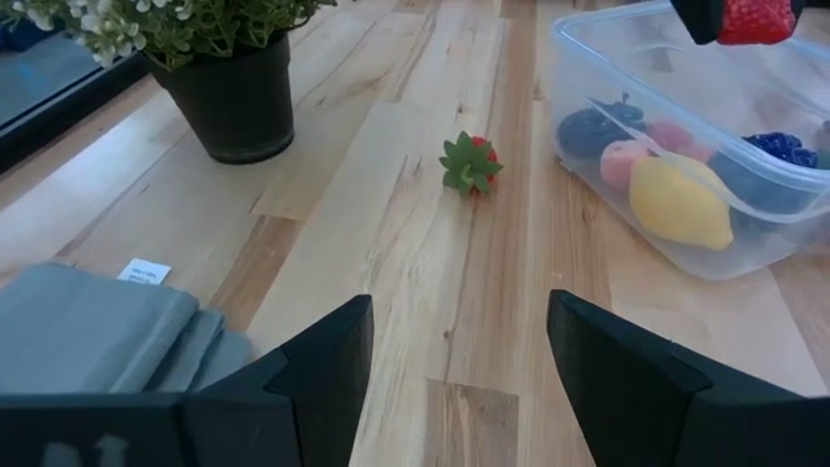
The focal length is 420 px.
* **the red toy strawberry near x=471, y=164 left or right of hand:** right
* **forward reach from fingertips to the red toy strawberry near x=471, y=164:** 6.4in
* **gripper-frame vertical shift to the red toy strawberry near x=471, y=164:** up by 0.4in
